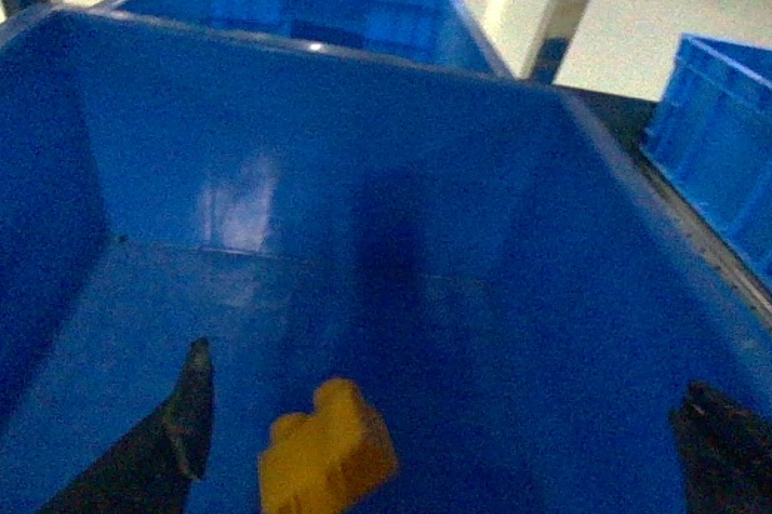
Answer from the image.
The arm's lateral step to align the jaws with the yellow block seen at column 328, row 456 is 3.4 centimetres to the left.
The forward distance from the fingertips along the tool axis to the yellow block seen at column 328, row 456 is 11.7 centimetres.
